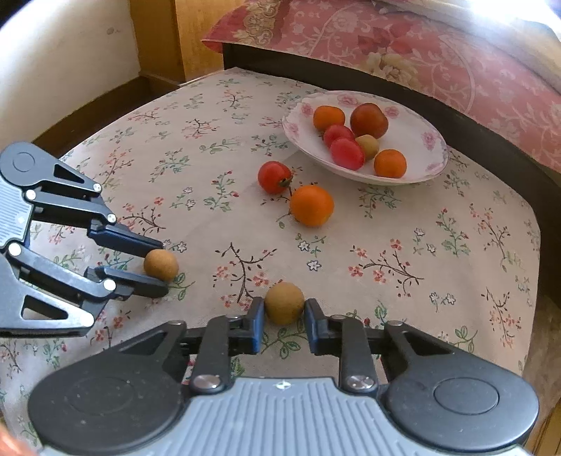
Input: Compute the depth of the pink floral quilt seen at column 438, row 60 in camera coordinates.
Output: approx. 22.5 cm
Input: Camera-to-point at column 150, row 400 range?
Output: approx. 4.3 cm
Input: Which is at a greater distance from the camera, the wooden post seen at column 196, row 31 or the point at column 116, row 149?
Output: the wooden post seen at column 196, row 31
